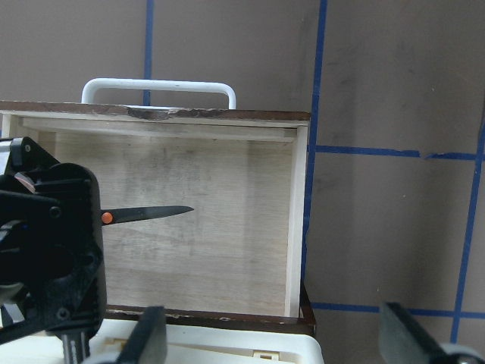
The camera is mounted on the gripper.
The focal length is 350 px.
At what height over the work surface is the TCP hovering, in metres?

roughly 0.359 m

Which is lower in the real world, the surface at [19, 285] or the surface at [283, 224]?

the surface at [283, 224]

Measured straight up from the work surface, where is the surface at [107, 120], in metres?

roughly 0.152 m

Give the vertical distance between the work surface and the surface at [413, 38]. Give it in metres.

roughly 0.000 m

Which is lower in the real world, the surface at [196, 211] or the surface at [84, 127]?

the surface at [196, 211]

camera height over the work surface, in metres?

roughly 0.511 m

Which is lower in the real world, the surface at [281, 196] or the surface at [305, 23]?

the surface at [305, 23]

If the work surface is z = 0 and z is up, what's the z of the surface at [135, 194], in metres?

roughly 0.110 m

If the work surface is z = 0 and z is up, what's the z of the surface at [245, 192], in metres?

roughly 0.109 m

